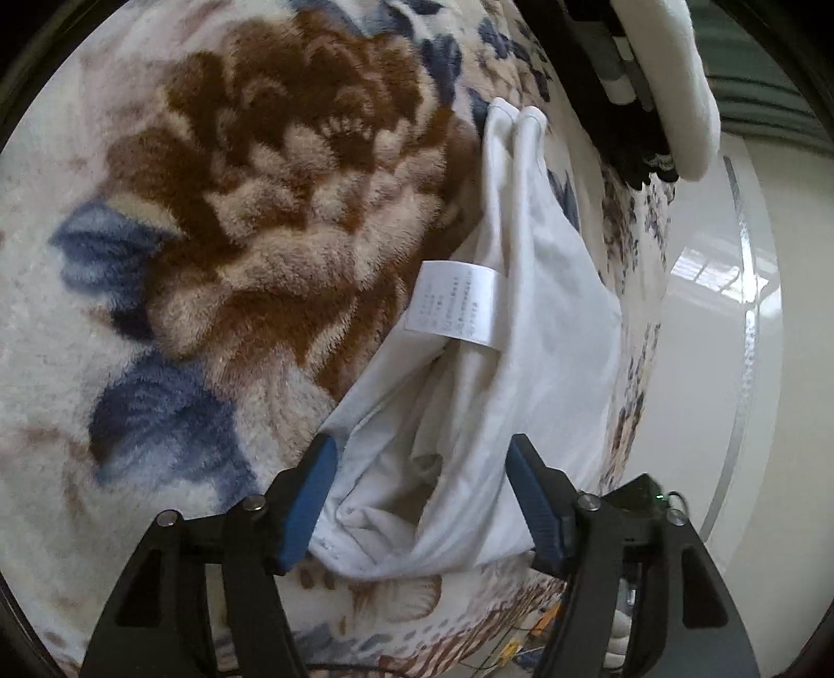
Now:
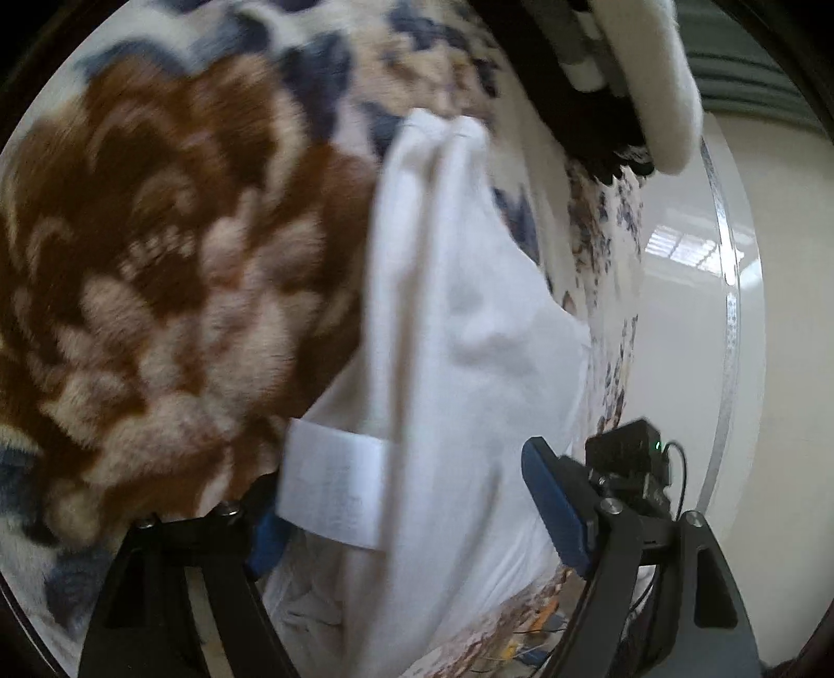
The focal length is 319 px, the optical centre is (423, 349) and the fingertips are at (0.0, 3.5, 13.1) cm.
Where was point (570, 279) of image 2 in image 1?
[603, 263]
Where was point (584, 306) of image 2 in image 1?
[614, 290]
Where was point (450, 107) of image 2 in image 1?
[519, 103]
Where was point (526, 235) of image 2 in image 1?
[569, 211]
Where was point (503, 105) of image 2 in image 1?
[553, 108]
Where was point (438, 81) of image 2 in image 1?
[511, 82]
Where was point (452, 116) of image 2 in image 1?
[521, 107]
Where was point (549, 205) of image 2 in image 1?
[587, 194]
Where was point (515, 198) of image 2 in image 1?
[562, 181]
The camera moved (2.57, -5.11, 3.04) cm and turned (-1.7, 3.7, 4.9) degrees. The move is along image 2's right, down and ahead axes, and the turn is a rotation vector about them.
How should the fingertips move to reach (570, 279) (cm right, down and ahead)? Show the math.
Same point in image 1: (603, 263)
Lens distortion: too large to triangulate
Estimated depth ≈ 27.0 cm
Right of the camera ≈ 13.7 cm
Down from the camera ≈ -6.5 cm
Offset = (right, down, depth) - fingertips = (13.7, -6.5, 27.0) - (0.0, 3.5, 13.1) = (13.7, -10.0, 13.9) cm
Would the fingertips close on that exact spot? no
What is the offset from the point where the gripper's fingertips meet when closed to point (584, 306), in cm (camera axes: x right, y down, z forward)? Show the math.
Same point in image 1: (614, 290)
Lens distortion: too large to triangulate
Estimated depth ≈ 31.0 cm
Right of the camera ≈ 17.4 cm
Down from the camera ≈ -4.6 cm
Offset = (right, down, depth) - fingertips = (17.4, -4.6, 31.0) - (0.0, 3.5, 13.1) = (17.4, -8.1, 17.9) cm
Would the fingertips close on that exact spot? no
